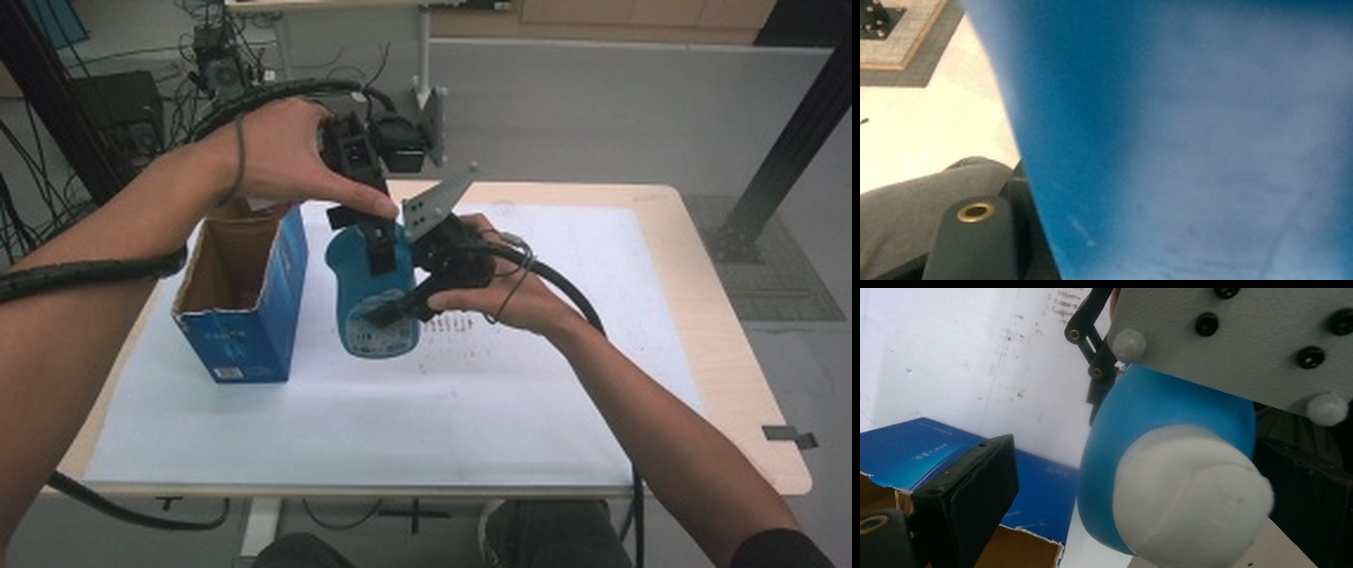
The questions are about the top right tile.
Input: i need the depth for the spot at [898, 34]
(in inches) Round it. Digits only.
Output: 63
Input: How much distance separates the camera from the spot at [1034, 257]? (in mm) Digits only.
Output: 86
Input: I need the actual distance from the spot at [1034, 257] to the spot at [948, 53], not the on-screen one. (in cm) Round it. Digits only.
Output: 157
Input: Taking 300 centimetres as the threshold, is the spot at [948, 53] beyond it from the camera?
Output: no
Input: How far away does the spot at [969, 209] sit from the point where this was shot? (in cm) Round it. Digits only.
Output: 8
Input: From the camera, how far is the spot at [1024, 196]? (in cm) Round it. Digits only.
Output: 9
